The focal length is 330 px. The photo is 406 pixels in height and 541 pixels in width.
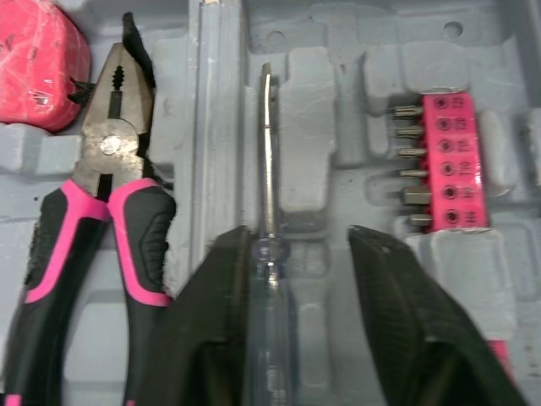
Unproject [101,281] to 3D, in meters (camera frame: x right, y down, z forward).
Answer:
(-0.060, 0.028, 0.117)

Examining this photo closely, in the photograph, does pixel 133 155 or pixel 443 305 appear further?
pixel 133 155

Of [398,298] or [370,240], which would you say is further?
[370,240]

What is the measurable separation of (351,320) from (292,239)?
0.103ft

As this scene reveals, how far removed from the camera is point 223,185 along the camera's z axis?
0.109 m

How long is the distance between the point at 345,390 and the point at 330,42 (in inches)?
4.89

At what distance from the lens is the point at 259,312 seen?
0.104 metres

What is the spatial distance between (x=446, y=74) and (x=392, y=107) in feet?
0.067

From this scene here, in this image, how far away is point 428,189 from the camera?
0.107 meters

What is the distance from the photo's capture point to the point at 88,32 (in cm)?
14.4

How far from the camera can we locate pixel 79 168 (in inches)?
4.72

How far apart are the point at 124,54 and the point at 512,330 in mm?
160

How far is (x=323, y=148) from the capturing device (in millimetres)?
112

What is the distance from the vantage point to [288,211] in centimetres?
10.9

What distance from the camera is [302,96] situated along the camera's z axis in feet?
0.384

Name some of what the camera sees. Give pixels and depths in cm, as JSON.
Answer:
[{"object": "screwdriver", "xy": [268, 169], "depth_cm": 11.3}]

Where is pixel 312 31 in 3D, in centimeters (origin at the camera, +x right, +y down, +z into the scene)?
(1.6, -6.8, 13.1)

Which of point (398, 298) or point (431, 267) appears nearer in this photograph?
point (398, 298)
